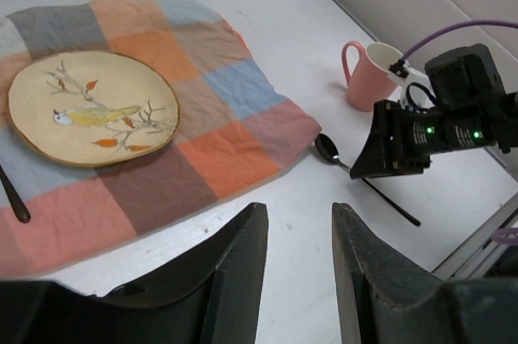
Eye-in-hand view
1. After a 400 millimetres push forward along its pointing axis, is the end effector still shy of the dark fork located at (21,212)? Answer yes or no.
No.
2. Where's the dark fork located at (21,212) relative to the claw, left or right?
Hmm, left.
